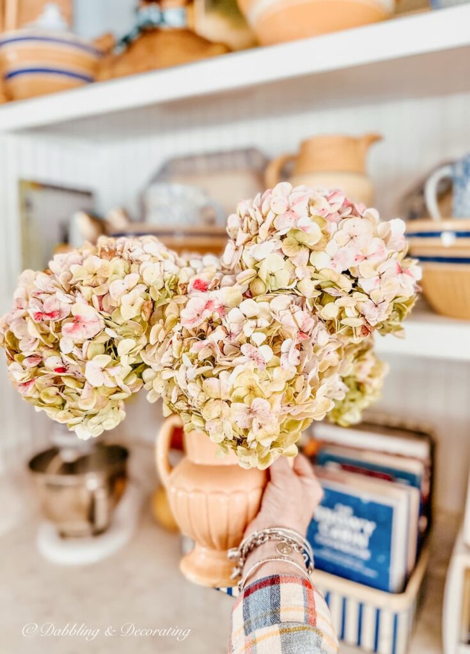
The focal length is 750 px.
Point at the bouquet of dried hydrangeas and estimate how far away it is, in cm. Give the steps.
Position in the image: (283, 323)
Endpoints: (189, 429), (376, 211)
Apparent size = sqrt((376 - 189)^2 + (429 - 211)^2) = 287 px
Actual size: about 27.3 cm
Distance from the camera = focal length * actual size / apparent size = 750 * 27.3 / 287 = 71.3 cm
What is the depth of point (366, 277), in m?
0.711
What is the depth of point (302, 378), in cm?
69.9
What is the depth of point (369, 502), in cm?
100.8
